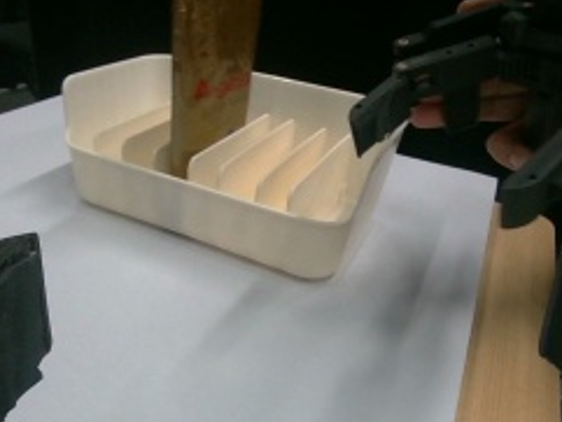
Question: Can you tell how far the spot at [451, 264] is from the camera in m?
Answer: 0.378 m

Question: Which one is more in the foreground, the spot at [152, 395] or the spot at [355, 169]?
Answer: the spot at [152, 395]

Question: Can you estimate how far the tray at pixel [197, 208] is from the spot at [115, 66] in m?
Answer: 0.159 m

